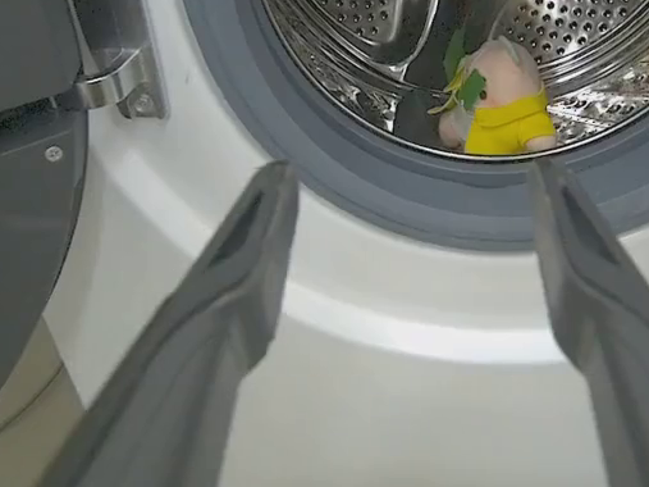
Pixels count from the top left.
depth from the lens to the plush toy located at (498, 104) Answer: approximately 19.2in
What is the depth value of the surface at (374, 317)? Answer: approximately 17.4in
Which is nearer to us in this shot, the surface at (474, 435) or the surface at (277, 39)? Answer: the surface at (277, 39)
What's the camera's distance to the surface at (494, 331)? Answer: approximately 17.0in
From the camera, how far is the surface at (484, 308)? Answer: approximately 16.8in
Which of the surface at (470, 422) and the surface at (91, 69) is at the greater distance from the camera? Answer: the surface at (470, 422)
